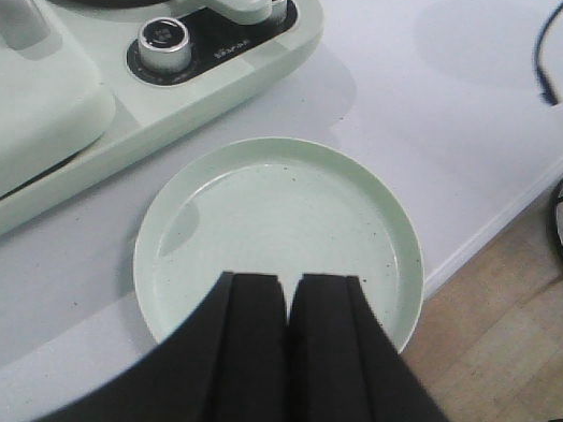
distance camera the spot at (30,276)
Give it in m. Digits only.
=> 0.337
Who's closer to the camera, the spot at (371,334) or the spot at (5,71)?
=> spot at (371,334)
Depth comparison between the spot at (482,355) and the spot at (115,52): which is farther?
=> spot at (482,355)
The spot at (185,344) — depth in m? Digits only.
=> 0.085
